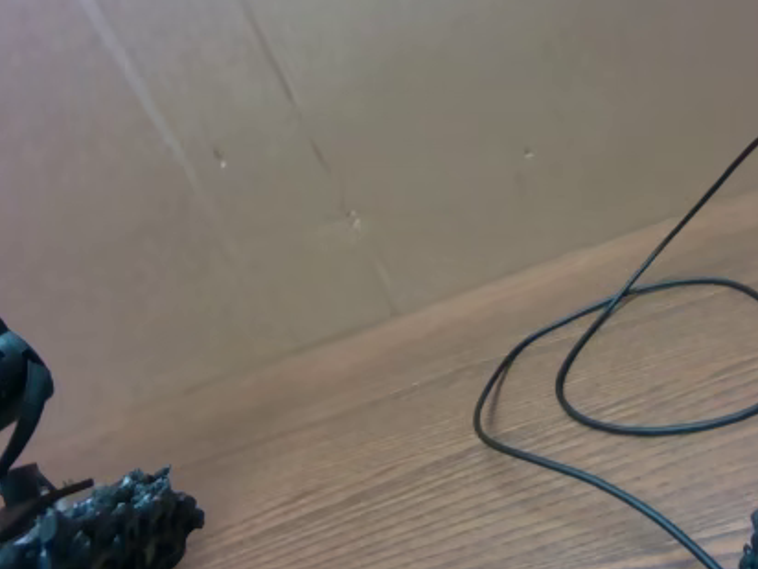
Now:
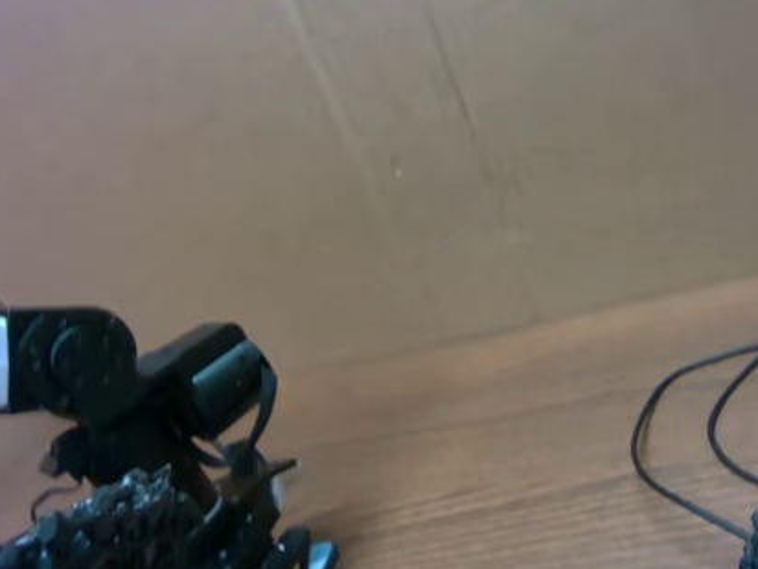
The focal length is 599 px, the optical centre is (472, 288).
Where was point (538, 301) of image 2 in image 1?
[392, 293]
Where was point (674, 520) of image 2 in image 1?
[520, 481]
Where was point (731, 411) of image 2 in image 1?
[579, 366]
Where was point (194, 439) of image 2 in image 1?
out of view
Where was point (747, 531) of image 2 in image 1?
[594, 477]
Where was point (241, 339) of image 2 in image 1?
[3, 332]
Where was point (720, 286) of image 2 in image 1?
[571, 256]
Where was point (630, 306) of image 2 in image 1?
[486, 287]
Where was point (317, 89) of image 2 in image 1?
[121, 76]
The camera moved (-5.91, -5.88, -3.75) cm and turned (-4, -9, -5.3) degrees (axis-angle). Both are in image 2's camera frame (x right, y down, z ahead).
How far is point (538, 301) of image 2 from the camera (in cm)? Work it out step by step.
In image 1: (392, 293)
Lens distortion: small
With the camera's turn undone = (392, 293) rotated by (4, 9, 5.3) degrees = (488, 248)
Parallax in y = 248 - 301 = -53 px
Pixels from centre = 248 - 288 = -40 px
Depth = (focal length · move down - pixels from centre · move ahead) / parallax = (599 · (-5.88) - (-40) · (-3.75)) / (-53) = (-3522.12 - 150) / (-53) = -3672.12 / (-53) = 69.3 cm
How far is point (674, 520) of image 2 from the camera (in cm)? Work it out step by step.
In image 1: (520, 481)
Lens distortion: small
With the camera's turn undone = (520, 481) rotated by (4, 9, 5.3) degrees = (598, 448)
Parallax in x = 598 - 674 = -76 px
Pixels from centre = 598 - 472 = 126 px
Depth = (focal length · move right - pixels from centre · move ahead) / parallax = (599 · (-5.91) - 126 · (-3.75)) / (-76) = (-3540.09 - (-472.5)) / (-76) = -3067.59 / (-76) = 40.4 cm
